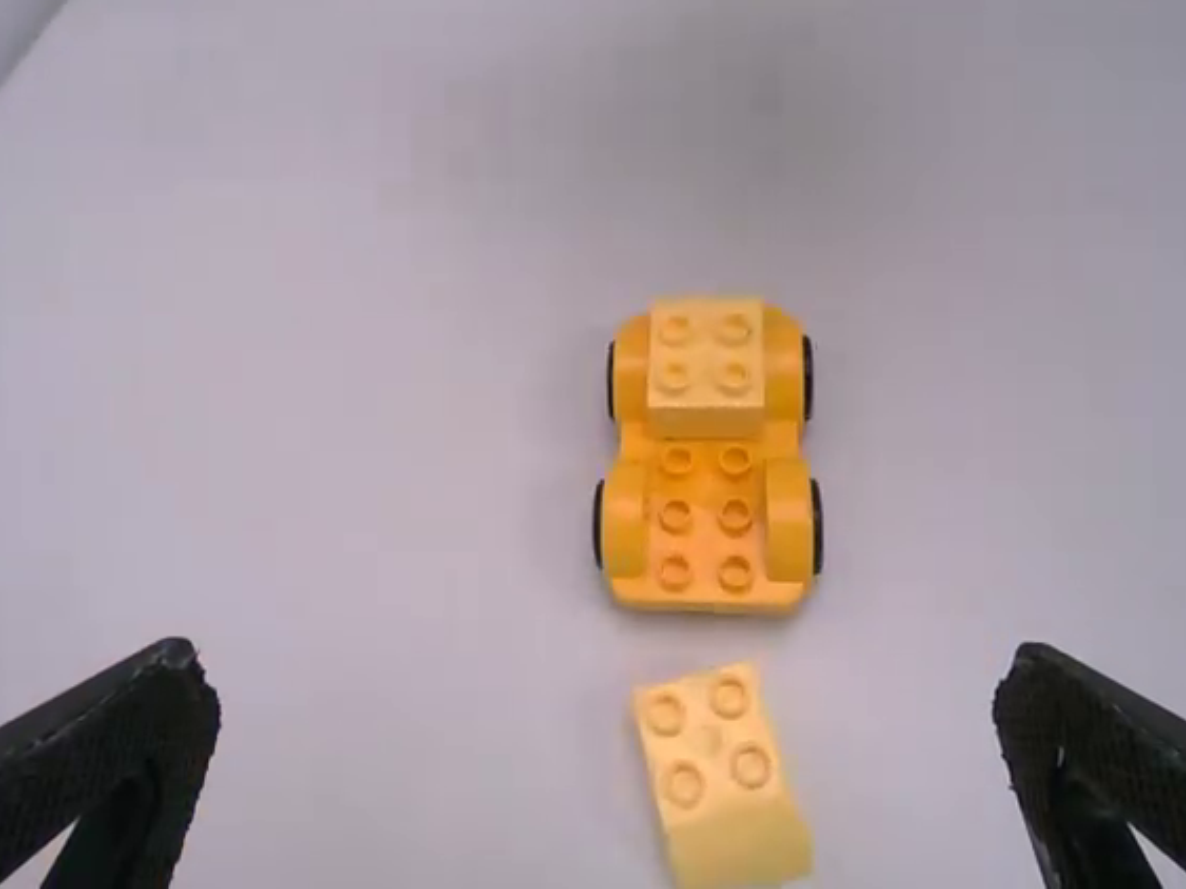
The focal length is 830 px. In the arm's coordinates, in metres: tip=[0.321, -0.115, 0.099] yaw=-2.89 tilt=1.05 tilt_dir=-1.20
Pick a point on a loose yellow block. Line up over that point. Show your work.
Loose yellow block: at (723, 774)
Going straight down, the gripper lands at: (711, 808)
Gap right in the image ≈ 0.003 m
Gap up in the image ≈ 0.007 m
Image right, in the arm's axes = (cos(yaw), sin(yaw)) = (cos(-2.89), sin(-2.89)) = (-0.969, -0.249)
Image up, in the arm's axes = (-sin(yaw), cos(yaw)) = (0.249, -0.969)
Move = gap right × image right + gap up × image up = 0.003 × (-0.969, -0.249) + 0.007 × (0.249, -0.969) = (-0.001, -0.008) m
Target = tip + move = (0.321, -0.115) + (-0.001, -0.008) = (0.320, -0.123) m
Length of the move = √((-0.001)² + (-0.008)²) = 0.008 m
Already lined up (within 0.02 m)? 0.008 < 0.02, so yes
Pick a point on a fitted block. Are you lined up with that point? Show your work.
Fitted block: at (706, 367)
Going straight down, the gripper lands at: (711, 808)
Gap right in the image ≈ 0.010 m
Gap up in the image ≈ 0.107 m
Image right, in the arm's axes = (cos(yaw), sin(yaw)) = (cos(-2.89), sin(-2.89)) = (-0.969, -0.249)
Image up, in the arm's axes = (-sin(yaw), cos(yaw)) = (0.249, -0.969)
Move = gap right × image right + gap up × image up = 0.010 × (-0.969, -0.249) + 0.107 × (0.249, -0.969) = (0.017, -0.106) m
Target = tip + move = (0.321, -0.115) + (0.017, -0.106) = (0.338, -0.221) m
Length of the move = √(0.017² + (-0.106)²) = 0.107 m
Lined up (within 0.02 m)? 0.107 ≥ 0.02, so no
